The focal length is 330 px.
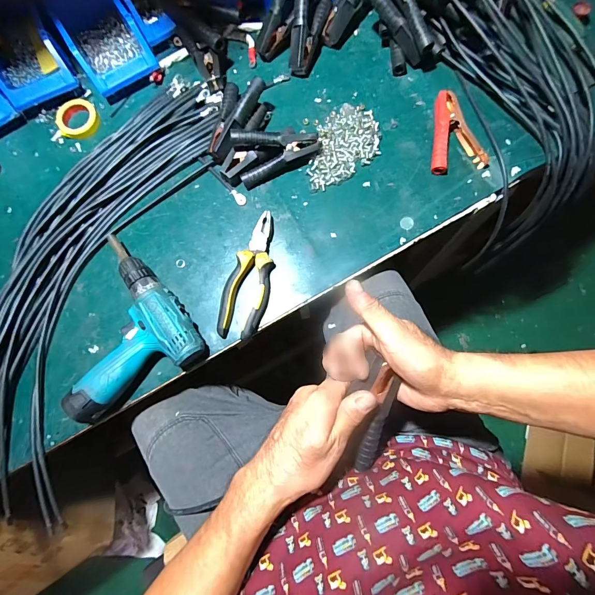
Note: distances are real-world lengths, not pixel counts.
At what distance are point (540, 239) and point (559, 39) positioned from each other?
81.8 cm

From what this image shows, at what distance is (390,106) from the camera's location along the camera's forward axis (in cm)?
57.2

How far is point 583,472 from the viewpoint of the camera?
102.1 centimetres

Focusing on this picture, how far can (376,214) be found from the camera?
0.529m

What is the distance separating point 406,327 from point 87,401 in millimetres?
423

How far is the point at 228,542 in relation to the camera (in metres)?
0.282

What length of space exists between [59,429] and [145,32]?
0.674 metres

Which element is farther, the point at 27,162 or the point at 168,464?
the point at 27,162

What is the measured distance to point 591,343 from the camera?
120.4cm

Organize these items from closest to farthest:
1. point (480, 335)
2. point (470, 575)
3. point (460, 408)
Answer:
point (470, 575), point (460, 408), point (480, 335)

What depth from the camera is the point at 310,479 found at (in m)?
0.303

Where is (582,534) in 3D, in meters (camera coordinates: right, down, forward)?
(0.163, 0.136, 0.191)

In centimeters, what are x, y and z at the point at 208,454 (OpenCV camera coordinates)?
(-12.9, 22.7, 48.3)

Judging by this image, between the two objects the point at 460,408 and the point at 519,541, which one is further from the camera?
the point at 460,408

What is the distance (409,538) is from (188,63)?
778 millimetres

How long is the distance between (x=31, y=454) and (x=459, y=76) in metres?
0.905

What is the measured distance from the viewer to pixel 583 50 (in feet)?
1.735

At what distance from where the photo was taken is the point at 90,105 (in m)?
0.596

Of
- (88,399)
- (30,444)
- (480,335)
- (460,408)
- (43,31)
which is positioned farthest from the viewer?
(480,335)

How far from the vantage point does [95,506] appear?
0.786 metres

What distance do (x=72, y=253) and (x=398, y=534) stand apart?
0.598m

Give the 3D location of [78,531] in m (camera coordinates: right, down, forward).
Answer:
(-0.474, 0.506, 0.721)

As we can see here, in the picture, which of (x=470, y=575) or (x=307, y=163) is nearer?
(x=470, y=575)
